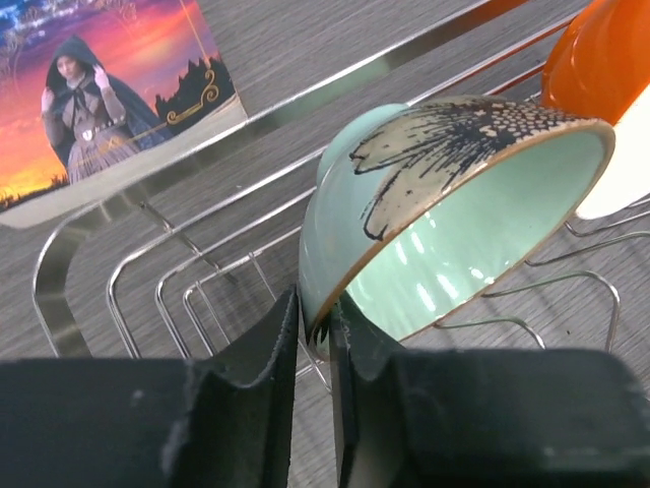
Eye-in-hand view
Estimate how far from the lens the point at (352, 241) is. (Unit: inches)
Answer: Roughly 4.1 inches from the viewpoint.
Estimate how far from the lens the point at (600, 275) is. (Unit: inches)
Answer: Roughly 9.1 inches from the viewpoint.
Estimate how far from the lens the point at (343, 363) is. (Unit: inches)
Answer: Roughly 3.2 inches from the viewpoint.
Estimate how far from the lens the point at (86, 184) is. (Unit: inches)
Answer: Roughly 8.3 inches from the viewpoint.
